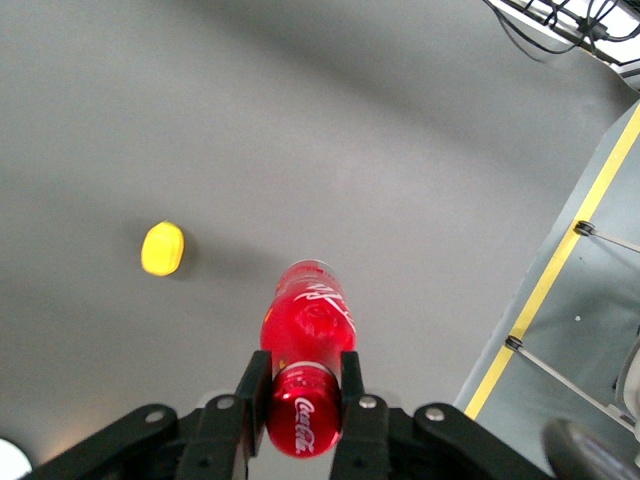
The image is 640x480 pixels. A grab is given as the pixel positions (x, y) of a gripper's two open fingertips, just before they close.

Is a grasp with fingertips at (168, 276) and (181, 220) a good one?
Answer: Yes

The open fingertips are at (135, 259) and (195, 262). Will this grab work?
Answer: Yes

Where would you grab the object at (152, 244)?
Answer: [[138, 242], [194, 244]]

